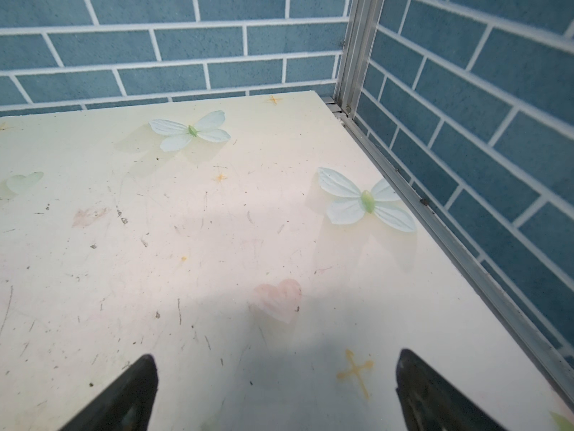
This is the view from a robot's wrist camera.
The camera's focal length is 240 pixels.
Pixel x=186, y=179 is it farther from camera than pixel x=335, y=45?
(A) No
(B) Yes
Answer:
(A) No
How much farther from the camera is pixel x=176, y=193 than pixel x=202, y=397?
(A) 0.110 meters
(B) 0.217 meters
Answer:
(A) 0.110 meters
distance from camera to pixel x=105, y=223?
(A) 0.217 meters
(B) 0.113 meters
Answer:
(A) 0.217 meters
